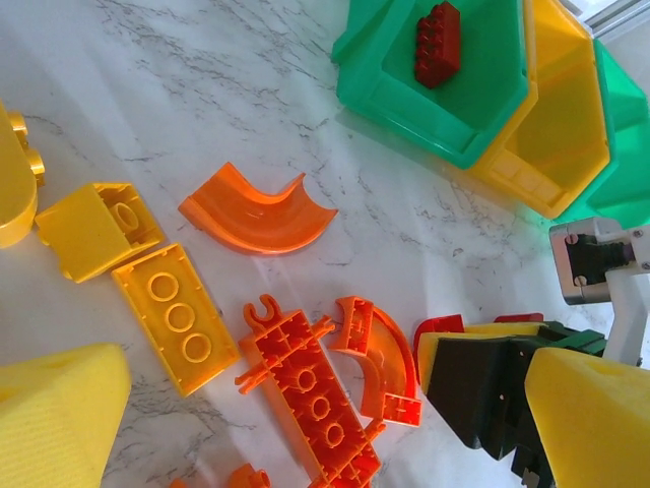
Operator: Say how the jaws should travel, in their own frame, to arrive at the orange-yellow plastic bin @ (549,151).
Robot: 21.0 centimetres to the right; 3.8 centimetres down; 30.6 centimetres forward
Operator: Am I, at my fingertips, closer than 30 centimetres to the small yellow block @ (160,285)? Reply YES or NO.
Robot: YES
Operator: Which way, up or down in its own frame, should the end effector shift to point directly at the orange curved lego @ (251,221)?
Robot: down
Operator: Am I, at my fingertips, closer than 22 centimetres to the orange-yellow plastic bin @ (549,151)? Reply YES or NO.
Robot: NO
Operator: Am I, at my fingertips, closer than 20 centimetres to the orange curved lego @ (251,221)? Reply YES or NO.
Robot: YES
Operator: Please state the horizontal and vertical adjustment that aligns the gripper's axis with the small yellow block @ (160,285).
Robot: 7.7 centimetres to the left; 3.4 centimetres down
